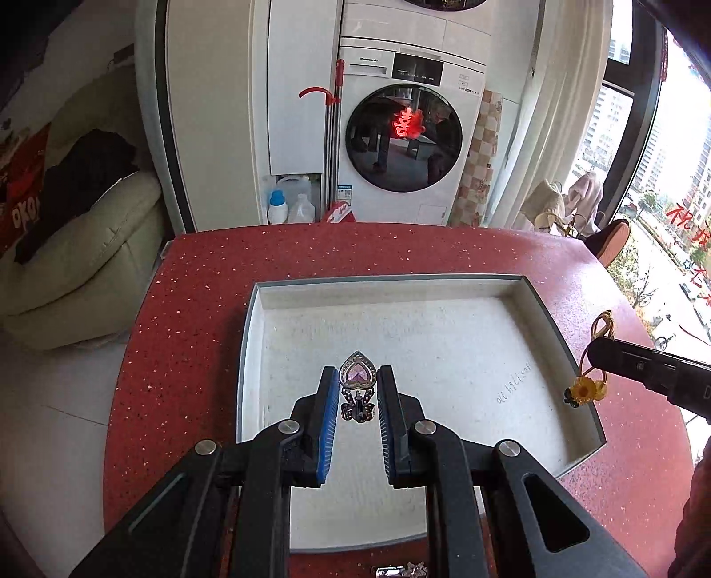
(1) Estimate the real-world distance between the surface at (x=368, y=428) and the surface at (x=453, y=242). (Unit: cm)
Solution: Approx. 27.8cm
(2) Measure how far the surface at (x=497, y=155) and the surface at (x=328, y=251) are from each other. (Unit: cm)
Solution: Approx. 131.1cm
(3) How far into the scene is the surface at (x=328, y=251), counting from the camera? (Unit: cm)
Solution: Approx. 32.3cm
